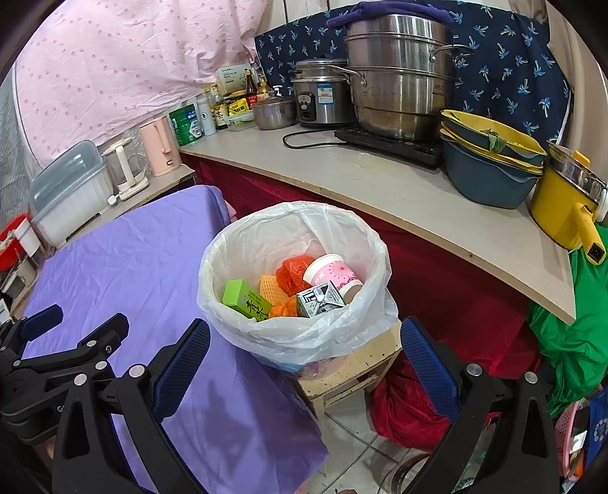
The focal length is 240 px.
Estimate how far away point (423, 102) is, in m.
0.384
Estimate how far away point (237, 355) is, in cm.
25.4
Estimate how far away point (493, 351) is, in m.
0.353
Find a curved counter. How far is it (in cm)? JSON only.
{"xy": [380, 186], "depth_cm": 40.2}
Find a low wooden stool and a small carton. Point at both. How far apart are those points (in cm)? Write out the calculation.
Low wooden stool: at (353, 364), depth ≈ 43.4 cm
Small carton: at (319, 300), depth ≈ 26.9 cm
Difference across the image ≈ 18.8 cm
Depth difference = 43.4 - 26.9 = 16.5 cm
Straight-line distance = sqrt(difference across the image^2 + depth difference^2) = sqrt(18.8^2 + 16.5^2) = 25.0 cm
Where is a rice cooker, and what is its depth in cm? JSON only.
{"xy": [319, 95], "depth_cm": 63.2}
